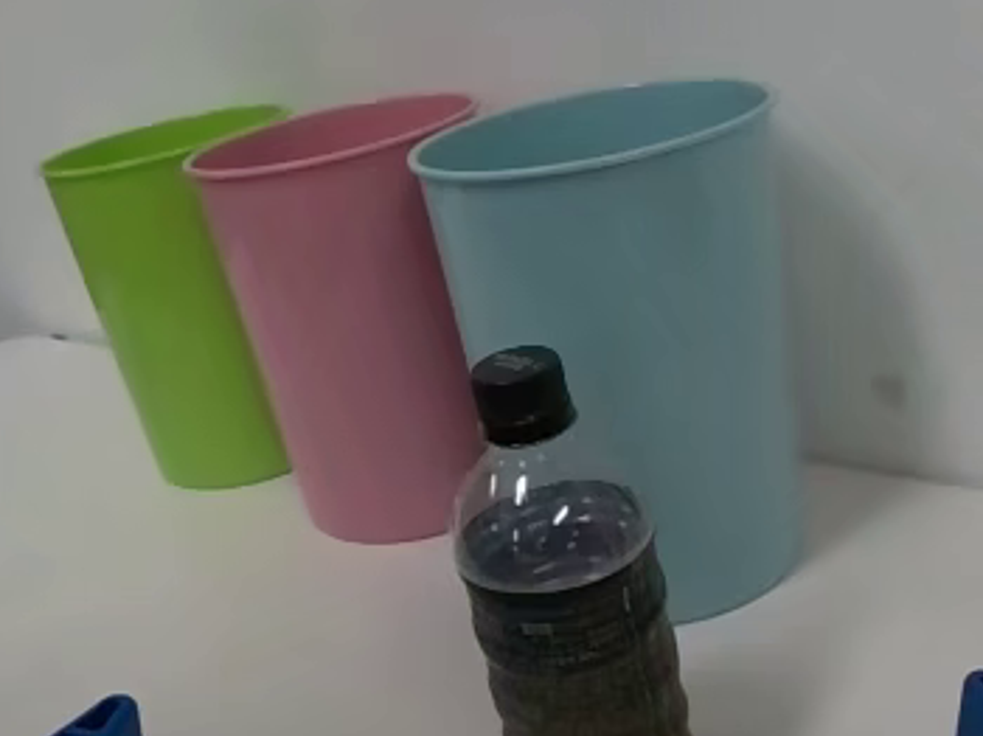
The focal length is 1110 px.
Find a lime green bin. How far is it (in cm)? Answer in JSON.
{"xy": [147, 257], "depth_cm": 66.6}
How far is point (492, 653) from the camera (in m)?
0.372
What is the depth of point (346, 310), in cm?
57.2
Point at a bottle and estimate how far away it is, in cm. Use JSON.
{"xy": [563, 580], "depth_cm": 34.8}
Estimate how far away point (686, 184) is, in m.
0.431
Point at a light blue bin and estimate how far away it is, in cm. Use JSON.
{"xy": [655, 248], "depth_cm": 44.0}
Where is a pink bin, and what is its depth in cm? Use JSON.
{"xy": [338, 279], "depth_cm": 56.4}
